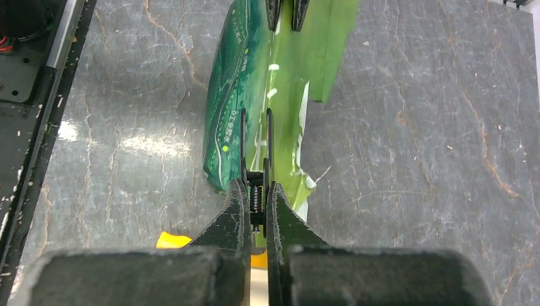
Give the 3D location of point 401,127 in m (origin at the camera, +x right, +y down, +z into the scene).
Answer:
(0.191, -0.037, 0.460)

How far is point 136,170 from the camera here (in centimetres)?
36.2

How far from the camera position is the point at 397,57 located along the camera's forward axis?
1.586ft

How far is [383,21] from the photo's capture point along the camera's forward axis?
1.613ft

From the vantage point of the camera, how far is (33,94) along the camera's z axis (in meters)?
0.35

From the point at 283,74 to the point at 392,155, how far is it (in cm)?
30.3

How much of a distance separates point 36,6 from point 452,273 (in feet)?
1.44

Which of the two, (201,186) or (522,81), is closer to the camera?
(201,186)

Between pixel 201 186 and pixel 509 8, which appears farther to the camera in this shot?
pixel 509 8

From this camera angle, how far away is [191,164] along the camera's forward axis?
0.38 metres

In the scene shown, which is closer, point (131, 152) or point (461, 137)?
point (131, 152)

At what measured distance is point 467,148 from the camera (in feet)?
1.57

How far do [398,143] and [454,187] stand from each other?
0.11 m

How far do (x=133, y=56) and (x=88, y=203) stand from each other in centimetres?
18.5

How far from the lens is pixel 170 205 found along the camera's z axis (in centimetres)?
36.3

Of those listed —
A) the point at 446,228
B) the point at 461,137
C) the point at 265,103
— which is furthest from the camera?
the point at 461,137

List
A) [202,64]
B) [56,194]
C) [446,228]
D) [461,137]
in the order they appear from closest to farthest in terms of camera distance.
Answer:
[56,194]
[202,64]
[446,228]
[461,137]

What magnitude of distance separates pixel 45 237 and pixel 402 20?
571 mm

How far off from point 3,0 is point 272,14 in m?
0.27

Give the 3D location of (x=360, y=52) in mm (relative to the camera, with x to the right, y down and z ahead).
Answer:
(135, -150, 469)

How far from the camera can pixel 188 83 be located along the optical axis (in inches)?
15.62

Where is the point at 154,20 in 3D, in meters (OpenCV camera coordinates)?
(-0.151, -0.172, 0.403)

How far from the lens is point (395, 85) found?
473 mm
